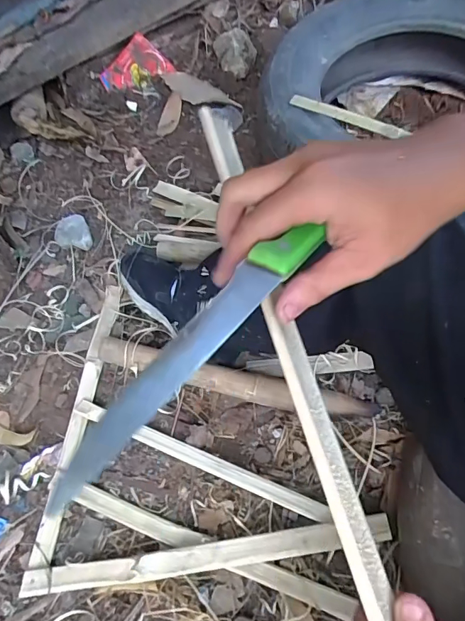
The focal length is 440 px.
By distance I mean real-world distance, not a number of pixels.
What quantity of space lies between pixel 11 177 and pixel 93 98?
0.300 m

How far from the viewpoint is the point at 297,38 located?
889mm

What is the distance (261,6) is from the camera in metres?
1.220

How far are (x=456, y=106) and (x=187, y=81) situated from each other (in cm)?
66.9

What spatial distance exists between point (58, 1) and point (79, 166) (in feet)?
1.629

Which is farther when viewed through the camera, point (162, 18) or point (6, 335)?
point (162, 18)

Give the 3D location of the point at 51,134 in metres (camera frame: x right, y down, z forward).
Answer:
(-0.444, -0.431, 1.070)

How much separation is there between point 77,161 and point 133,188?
0.578 ft

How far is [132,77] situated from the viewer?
3.727 ft

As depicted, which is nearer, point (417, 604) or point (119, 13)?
point (417, 604)

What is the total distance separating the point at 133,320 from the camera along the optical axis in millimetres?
823

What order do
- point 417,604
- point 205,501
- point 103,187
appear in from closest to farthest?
point 417,604 → point 205,501 → point 103,187

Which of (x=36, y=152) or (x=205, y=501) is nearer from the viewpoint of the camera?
(x=205, y=501)

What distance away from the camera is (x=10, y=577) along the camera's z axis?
623mm

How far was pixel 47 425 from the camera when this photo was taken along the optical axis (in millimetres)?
732

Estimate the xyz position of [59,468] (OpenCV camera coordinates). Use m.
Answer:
(-0.272, 0.248, 0.684)

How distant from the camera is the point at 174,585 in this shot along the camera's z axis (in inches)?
23.59

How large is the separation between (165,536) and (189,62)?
1116 mm

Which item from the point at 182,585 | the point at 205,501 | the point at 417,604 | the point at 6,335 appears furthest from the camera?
the point at 6,335

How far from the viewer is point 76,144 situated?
1047 millimetres

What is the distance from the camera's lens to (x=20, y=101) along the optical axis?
1.088 meters

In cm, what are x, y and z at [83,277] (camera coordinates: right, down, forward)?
(-29.5, -6.5, 86.3)

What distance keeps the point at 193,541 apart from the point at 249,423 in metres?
0.190
